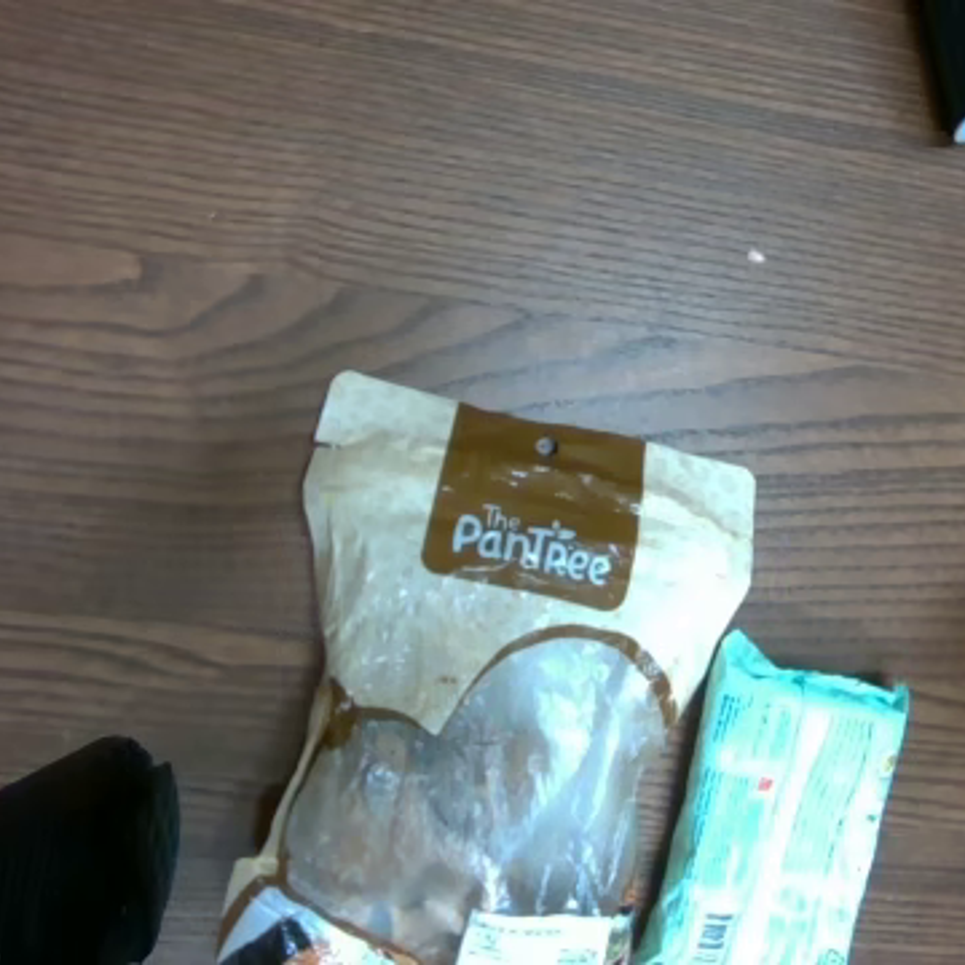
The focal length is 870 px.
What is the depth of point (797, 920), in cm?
31.0
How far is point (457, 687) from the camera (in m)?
0.278
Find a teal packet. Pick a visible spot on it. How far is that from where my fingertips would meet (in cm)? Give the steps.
Where the fingertips would meet: pixel (575, 793), depth ≈ 9.5 cm
Teal packet: pixel (800, 746), depth ≈ 30.4 cm
Ahead = object depth - fingertip depth = 30.4 - 9.5 = 20.9 cm
Right of the fingertips ≈ 7.7 cm
Down from the fingertips ≈ 5.8 cm
Straight-line distance = √(ahead² + right² + down²) = √(20.9² + 7.7² + 5.8²) = 23.0 cm
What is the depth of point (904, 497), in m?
0.340
